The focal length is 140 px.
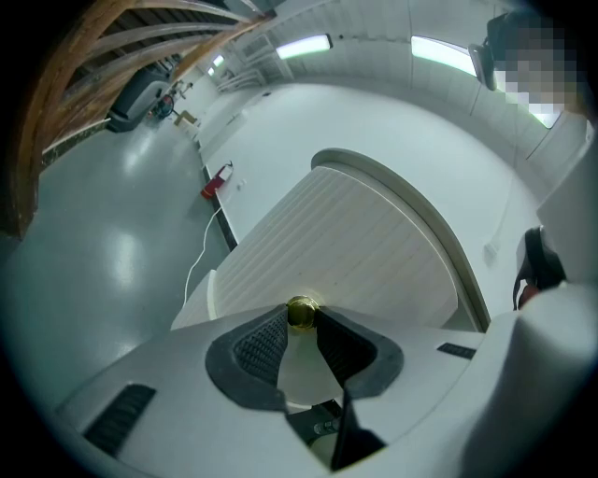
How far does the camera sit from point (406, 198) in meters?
0.14

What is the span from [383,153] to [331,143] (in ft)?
1.42

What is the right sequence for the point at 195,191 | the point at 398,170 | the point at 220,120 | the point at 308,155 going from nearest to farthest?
1. the point at 398,170
2. the point at 308,155
3. the point at 195,191
4. the point at 220,120

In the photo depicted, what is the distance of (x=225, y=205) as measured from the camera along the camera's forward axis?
4.215 feet

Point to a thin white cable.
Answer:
(202, 252)

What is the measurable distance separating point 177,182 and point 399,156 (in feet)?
6.34

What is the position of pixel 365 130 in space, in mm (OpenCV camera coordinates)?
(536, -890, 944)

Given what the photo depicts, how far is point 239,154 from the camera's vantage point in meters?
1.51

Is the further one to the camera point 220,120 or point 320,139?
point 220,120

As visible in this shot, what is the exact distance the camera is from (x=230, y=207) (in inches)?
48.99

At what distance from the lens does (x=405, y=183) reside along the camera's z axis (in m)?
0.14

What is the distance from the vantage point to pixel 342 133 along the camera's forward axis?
101.8 centimetres

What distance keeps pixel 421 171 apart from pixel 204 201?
1.91 m

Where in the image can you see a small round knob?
[301, 311]

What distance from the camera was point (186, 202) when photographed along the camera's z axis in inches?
40.69

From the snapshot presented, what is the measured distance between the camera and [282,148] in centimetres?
122.9

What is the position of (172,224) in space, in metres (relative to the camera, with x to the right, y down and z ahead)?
(-0.861, -0.085, 0.750)

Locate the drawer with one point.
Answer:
(346, 252)

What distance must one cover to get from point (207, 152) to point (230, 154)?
920 mm

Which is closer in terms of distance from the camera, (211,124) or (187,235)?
(187,235)
